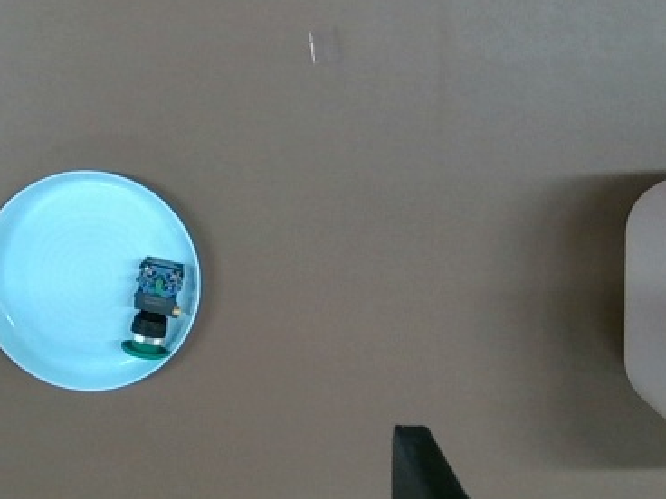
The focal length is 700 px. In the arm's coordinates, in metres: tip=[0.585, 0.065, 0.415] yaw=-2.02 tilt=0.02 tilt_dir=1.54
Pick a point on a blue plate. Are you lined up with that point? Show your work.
Blue plate: pixel (66, 248)
Spot straight below the gripper: (233, 201)
Error right in the image ≈ -0.141 m
Error up in the image ≈ -0.038 m
Image right, in the arm's axes = (cos(yaw), sin(yaw)) = (cos(-2.02), sin(-2.02)) = (-0.434, -0.901)
Image up, in the arm's axes = (-sin(yaw), cos(yaw)) = (0.901, -0.434)
Move = error right * image right + error up * image up = -0.141 * (-0.434, -0.901) + (-0.038) * (0.901, -0.434) = (0.027, 0.144) m
New position = tip + move = (0.585, 0.065) + (0.027, 0.144) = (0.612, 0.209) m
Length of the move = sqrt(0.027^2 + 0.144^2) = 0.147 m
Lined up (within 0.02 m)? 0.147 >= 0.02, so no
